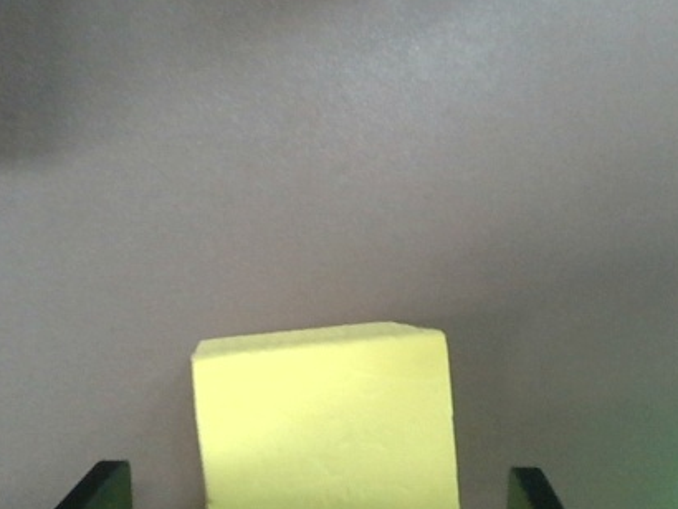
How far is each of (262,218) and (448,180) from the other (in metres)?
0.06

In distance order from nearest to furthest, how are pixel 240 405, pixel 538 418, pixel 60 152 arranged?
pixel 240 405 < pixel 60 152 < pixel 538 418

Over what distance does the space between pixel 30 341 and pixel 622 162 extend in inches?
8.00

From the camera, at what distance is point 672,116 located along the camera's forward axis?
0.757 feet

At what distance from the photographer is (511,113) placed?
0.722 ft

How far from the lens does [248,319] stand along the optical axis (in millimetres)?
199

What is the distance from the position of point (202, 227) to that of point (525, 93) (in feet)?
0.39

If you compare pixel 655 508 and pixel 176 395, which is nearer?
pixel 176 395

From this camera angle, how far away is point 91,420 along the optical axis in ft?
0.62

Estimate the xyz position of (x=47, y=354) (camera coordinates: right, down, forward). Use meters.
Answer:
(-0.085, 0.029, 0.188)

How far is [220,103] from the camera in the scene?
203 millimetres

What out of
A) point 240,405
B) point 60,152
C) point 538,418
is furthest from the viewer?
point 538,418

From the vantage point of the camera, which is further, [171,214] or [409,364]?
[171,214]

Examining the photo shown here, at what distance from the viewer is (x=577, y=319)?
219mm

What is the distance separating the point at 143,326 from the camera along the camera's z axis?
0.634 feet

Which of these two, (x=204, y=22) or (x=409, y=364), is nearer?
(x=409, y=364)

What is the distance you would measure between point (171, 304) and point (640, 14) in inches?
7.70

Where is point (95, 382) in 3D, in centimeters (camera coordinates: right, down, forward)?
(-7.2, 3.8, 19.0)

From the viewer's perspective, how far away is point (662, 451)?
8.71 inches

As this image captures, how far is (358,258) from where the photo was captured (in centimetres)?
20.7

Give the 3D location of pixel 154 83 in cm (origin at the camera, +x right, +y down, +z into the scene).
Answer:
(-5.7, -5.3, 20.0)

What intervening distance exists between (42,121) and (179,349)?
7.9cm

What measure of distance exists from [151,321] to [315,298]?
0.164ft
